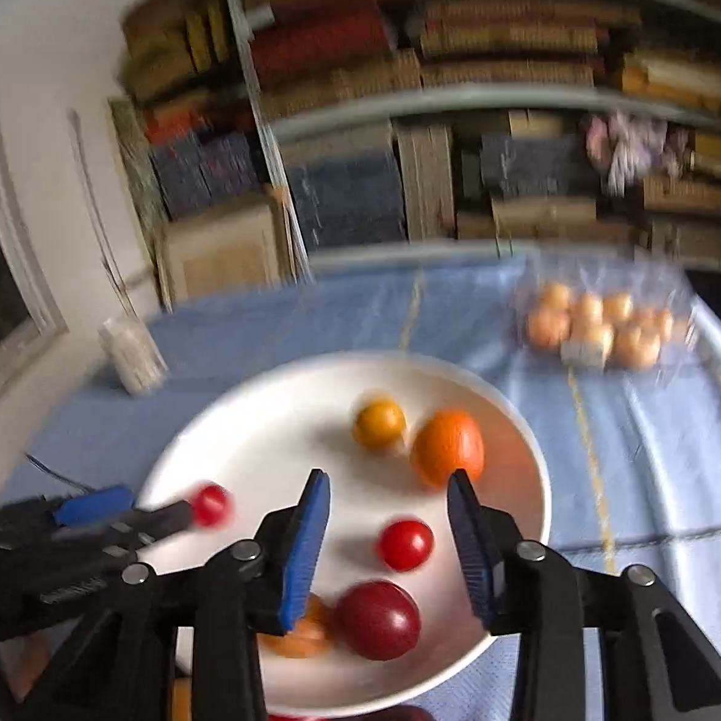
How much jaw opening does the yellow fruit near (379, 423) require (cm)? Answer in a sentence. The real-world width of the yellow fruit near (379, 423) is close to 3.5 centimeters.
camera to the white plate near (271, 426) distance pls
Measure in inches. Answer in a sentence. Relative to the camera, the white plate near (271, 426) sits at a depth of 11.4 inches.
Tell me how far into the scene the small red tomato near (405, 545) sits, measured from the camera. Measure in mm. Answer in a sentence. The small red tomato near (405, 545) has a depth from the camera of 173 millimeters.
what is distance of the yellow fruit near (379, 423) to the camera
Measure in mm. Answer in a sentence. The camera is separated from the yellow fruit near (379, 423) by 242 millimeters.
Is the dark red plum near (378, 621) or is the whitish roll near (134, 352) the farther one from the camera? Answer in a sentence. Of the dark red plum near (378, 621) and the whitish roll near (134, 352), the more distant from the viewpoint is the whitish roll.
